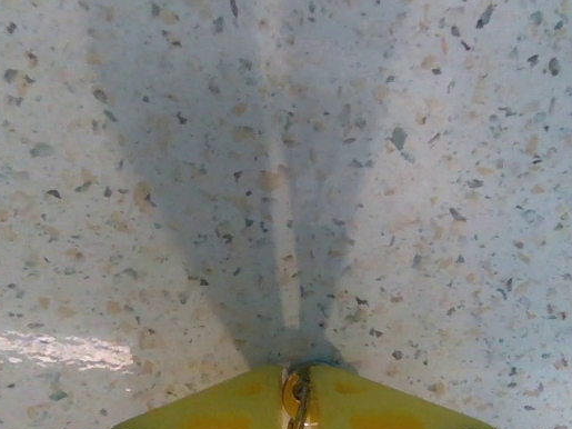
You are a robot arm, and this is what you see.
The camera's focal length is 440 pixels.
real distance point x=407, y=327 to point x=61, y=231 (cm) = 7.4
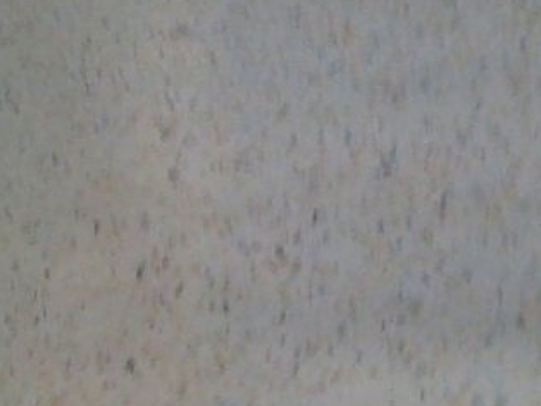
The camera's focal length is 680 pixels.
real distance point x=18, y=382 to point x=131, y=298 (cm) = 4.5
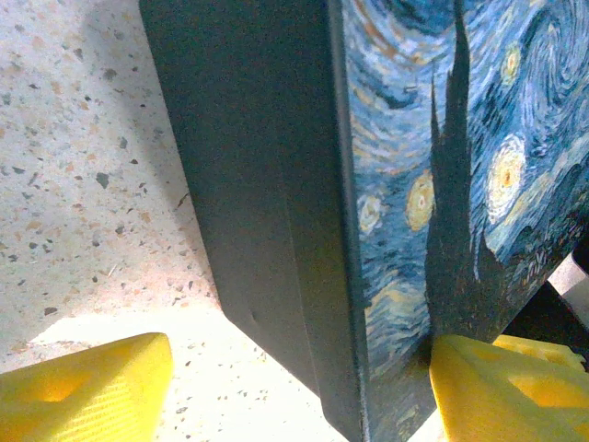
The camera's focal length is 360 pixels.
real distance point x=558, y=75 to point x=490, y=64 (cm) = 4.2
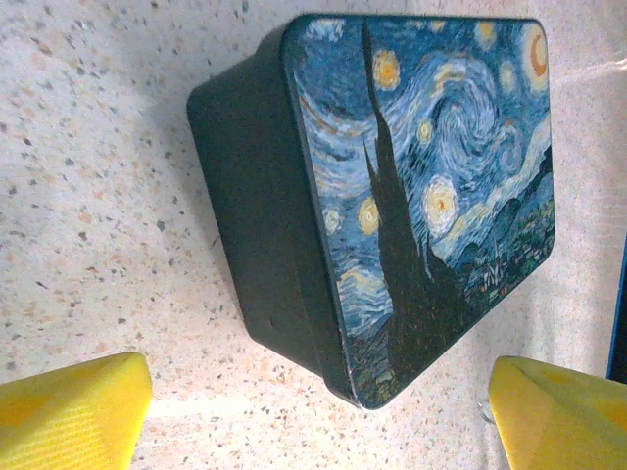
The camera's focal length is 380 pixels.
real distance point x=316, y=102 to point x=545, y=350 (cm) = 44.8
